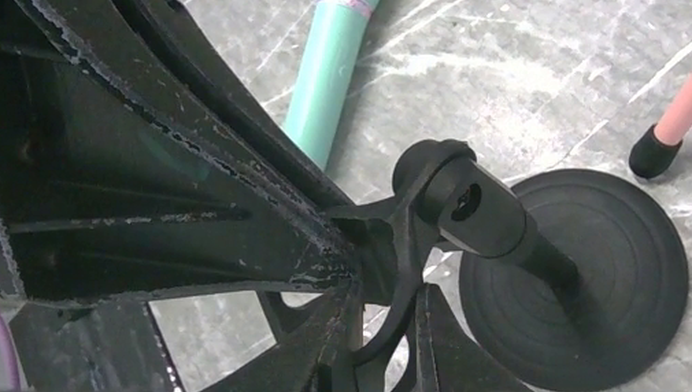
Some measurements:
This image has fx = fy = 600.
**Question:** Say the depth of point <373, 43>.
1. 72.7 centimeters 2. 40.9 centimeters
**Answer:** 2

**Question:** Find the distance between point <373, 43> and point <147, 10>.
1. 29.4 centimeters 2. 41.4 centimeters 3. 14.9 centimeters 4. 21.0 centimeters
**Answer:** 1

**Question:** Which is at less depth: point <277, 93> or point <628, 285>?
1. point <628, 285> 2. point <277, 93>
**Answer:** 1

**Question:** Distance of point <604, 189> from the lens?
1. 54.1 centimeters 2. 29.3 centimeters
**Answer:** 2

